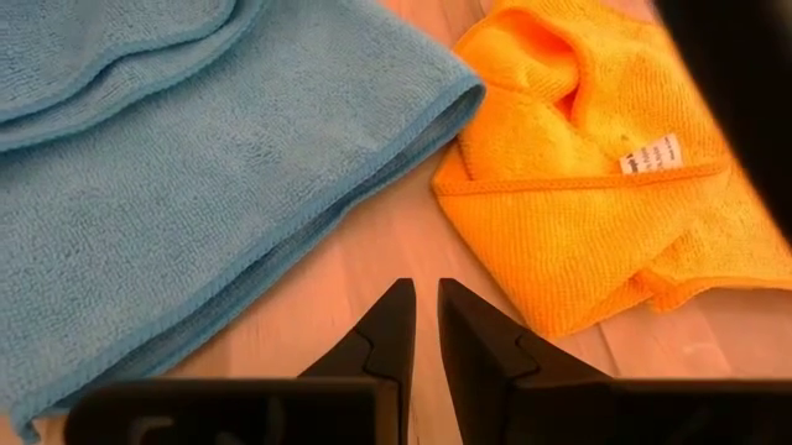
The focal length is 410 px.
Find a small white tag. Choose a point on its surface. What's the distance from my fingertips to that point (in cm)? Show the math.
Where the fingertips would meet: at (433, 293), depth ~ 10.9 cm
Small white tag: at (658, 156), depth ~ 16.1 cm
Forward = object depth - fingertip depth = 16.1 - 10.9 = 5.2 cm
Right of the fingertips ~ 9.6 cm
Down from the fingertips ~ -4.6 cm
Distance = sqrt(forward**2 + right**2 + down**2) = sqrt(5.2**2 + 9.6**2 + (-4.6)**2) = 11.8 cm
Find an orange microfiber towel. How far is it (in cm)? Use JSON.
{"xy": [603, 208], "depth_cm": 14.9}
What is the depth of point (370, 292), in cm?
14.5
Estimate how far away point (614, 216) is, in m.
0.148
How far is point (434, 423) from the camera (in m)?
0.129
